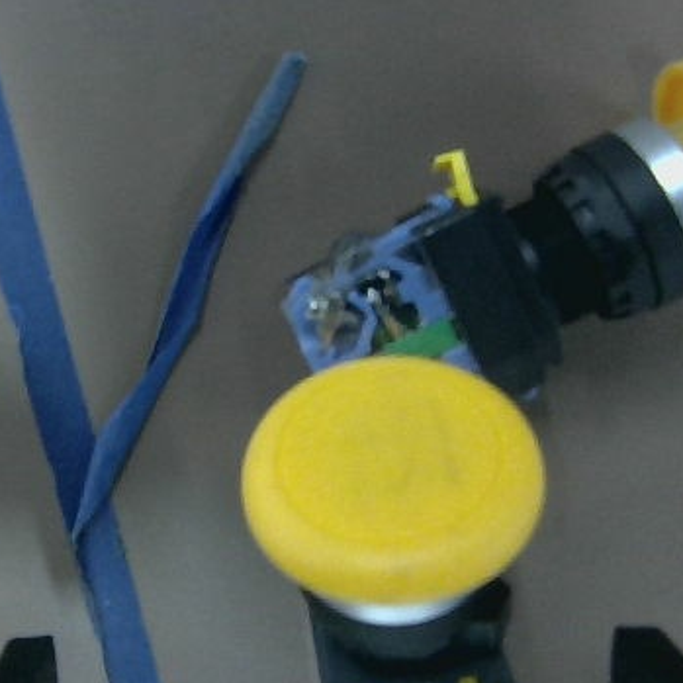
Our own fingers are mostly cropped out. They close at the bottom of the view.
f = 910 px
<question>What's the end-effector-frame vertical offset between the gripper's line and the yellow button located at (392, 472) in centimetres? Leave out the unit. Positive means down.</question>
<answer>-4.4</answer>
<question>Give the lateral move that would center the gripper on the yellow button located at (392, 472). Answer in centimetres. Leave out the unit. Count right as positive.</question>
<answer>0.5</answer>
